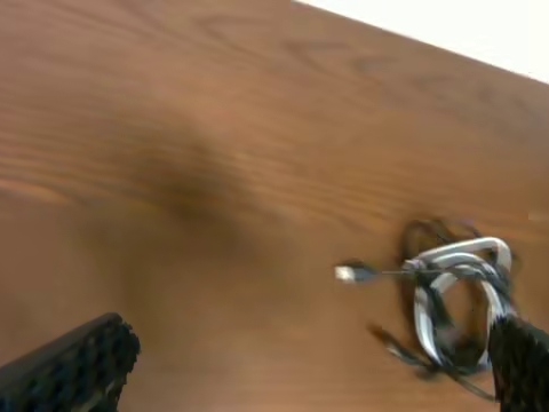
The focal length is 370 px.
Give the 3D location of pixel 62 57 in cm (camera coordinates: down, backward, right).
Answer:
(-14.3, -37.8, -20.3)

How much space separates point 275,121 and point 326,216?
12.4 centimetres

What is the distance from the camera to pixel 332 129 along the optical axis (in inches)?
17.39

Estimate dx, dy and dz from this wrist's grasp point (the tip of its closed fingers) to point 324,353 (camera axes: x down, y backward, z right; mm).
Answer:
(95, -228, 35)

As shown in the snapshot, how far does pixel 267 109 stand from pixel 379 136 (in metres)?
0.146

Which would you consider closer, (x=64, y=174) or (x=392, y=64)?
(x=64, y=174)

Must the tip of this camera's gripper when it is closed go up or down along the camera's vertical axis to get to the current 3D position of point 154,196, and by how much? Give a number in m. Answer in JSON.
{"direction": "up", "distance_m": 0.042}

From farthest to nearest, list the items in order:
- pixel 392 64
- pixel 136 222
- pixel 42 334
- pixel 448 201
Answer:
pixel 392 64, pixel 448 201, pixel 136 222, pixel 42 334

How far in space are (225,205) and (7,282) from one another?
0.172m

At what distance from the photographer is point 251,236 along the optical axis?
352 mm

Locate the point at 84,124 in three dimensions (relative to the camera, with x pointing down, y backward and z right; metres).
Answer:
(-0.074, -0.354, -0.171)

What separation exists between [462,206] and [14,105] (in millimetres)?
484

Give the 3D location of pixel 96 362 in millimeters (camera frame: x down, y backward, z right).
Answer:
(33, -83, -38)

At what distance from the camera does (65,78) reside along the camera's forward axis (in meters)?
0.369

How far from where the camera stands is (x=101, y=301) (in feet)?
0.964

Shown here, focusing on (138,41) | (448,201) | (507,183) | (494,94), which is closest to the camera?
(138,41)

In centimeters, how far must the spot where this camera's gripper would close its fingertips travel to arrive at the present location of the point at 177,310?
23.3

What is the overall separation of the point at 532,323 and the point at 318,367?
0.914ft

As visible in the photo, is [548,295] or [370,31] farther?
[370,31]

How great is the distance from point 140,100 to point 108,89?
1.18 inches

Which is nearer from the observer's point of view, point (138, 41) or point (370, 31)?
point (138, 41)

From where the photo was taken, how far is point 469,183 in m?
0.476

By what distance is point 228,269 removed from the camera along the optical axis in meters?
0.332

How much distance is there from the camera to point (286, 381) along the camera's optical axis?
30.4 cm

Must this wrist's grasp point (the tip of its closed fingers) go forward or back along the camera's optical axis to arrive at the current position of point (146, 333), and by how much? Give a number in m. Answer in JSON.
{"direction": "forward", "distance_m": 0.198}

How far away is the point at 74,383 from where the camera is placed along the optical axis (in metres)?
0.077

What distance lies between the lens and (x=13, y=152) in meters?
0.325
